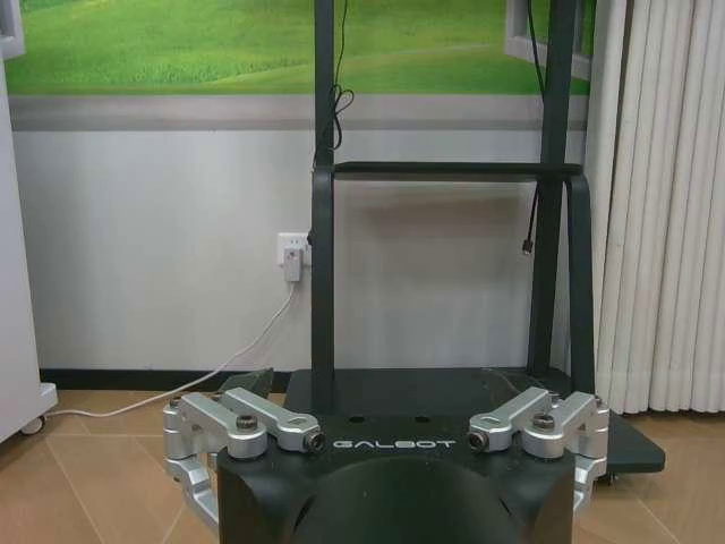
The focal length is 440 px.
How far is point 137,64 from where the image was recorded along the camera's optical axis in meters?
1.082

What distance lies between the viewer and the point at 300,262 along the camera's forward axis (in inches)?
44.33

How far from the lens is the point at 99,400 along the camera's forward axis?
1147mm

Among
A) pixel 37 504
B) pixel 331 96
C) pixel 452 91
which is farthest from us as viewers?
pixel 452 91

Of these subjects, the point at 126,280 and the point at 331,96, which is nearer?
the point at 331,96

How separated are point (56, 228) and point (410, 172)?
94.3 cm

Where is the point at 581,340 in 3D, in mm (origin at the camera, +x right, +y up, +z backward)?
(448, -130, -880)

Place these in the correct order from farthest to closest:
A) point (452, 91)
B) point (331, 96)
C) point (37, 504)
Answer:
point (452, 91)
point (331, 96)
point (37, 504)

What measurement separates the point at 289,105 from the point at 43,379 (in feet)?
3.252

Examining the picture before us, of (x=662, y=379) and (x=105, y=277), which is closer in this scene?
(x=662, y=379)

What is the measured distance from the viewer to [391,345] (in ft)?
3.913

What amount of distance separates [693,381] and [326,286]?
2.949ft

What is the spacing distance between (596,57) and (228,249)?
0.993 m

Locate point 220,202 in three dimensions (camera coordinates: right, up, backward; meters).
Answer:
(-0.350, 0.187, -1.136)

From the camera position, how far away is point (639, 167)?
969 mm

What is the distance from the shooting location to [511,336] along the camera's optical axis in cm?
118.8

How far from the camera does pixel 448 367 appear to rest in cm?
120.3

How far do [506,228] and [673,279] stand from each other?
386 mm

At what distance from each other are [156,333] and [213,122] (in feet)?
1.890

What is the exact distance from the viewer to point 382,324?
1185 mm

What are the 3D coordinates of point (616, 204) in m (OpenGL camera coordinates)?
(0.581, 0.158, -0.986)

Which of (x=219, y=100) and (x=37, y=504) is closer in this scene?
(x=37, y=504)

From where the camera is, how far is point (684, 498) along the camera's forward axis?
788 millimetres
